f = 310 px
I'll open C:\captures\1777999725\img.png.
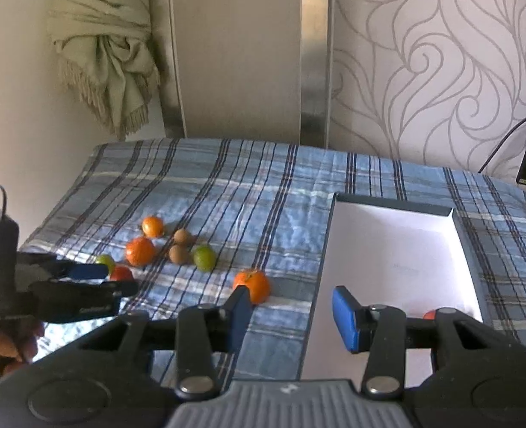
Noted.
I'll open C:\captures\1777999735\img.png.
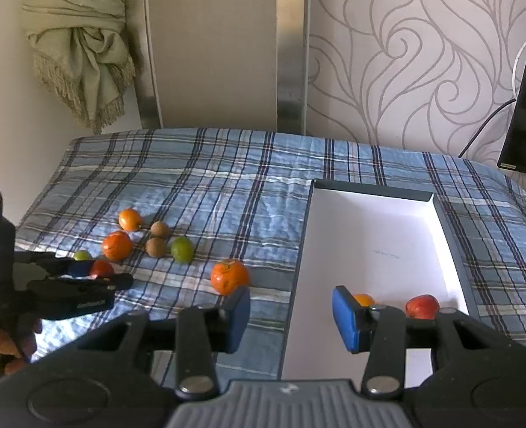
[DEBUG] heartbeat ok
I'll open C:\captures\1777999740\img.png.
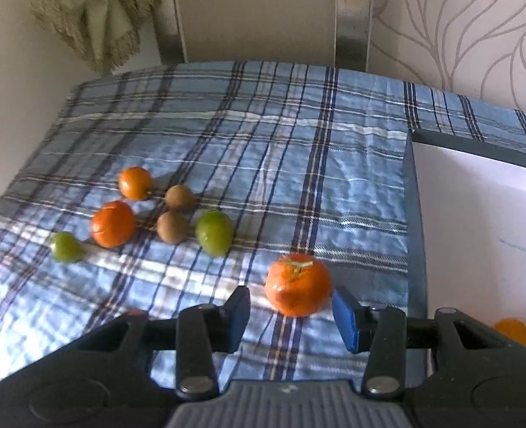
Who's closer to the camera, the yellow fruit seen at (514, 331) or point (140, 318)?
point (140, 318)
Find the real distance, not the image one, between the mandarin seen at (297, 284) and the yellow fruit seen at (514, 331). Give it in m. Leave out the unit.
0.132
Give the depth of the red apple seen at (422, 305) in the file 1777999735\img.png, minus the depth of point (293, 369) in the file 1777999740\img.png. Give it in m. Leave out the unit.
0.095
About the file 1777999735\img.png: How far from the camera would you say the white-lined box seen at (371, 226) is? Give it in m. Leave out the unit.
0.398
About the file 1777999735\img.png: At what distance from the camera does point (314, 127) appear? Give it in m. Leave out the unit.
0.714
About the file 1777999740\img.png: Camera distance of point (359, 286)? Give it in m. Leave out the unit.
0.203
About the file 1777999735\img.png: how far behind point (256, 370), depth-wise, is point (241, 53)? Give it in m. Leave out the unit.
0.338
